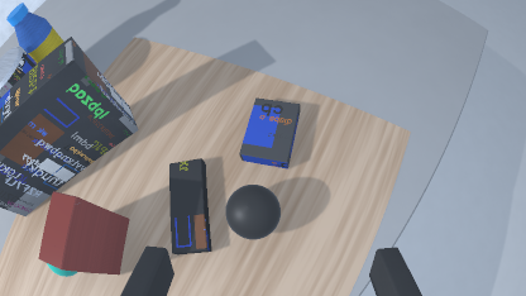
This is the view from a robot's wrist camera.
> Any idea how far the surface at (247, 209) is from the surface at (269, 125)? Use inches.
3 inches
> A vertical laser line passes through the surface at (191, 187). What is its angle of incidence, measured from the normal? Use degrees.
0°
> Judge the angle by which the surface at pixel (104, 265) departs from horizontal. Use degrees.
90°
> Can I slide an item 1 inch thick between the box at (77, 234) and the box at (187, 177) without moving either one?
Yep
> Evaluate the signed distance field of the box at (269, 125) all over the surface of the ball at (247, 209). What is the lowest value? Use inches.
1 inch
